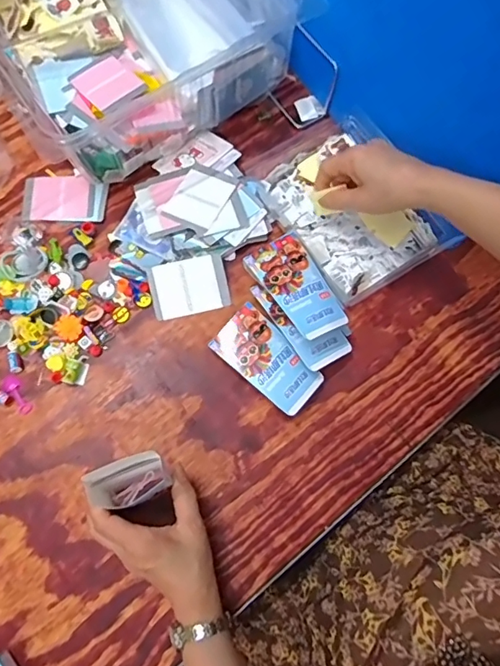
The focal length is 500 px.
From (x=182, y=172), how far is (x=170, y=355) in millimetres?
234

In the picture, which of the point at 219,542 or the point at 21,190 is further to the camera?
the point at 21,190

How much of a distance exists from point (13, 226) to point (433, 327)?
0.523 m

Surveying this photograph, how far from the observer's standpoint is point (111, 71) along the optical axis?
0.598 metres

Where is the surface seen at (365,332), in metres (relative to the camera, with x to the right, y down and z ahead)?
(0.133, 0.000, 0.572)

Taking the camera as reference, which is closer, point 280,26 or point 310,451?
point 310,451

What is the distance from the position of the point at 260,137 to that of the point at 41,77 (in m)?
0.271

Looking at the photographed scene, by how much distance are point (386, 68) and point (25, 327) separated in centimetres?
50.7

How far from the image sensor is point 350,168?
506 millimetres

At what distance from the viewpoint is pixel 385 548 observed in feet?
1.479

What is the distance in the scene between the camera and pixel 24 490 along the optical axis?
520 millimetres

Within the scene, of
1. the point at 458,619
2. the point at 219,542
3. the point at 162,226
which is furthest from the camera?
the point at 162,226

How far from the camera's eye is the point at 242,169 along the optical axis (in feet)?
2.073

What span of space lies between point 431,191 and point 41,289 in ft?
1.421

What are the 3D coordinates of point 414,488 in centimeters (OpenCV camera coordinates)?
(17.2, 16.3, 52.0)

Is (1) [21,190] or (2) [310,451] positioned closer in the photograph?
(2) [310,451]

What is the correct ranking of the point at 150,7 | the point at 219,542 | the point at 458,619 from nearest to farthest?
the point at 458,619
the point at 219,542
the point at 150,7

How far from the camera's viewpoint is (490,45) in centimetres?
49.1

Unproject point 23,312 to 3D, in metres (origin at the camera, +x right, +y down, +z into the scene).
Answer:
(-0.258, -0.023, 0.566)

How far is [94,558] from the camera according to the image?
19.78 inches

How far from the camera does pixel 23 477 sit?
1.722ft

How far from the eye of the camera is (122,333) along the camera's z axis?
22.47 inches

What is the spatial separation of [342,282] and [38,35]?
0.483 metres
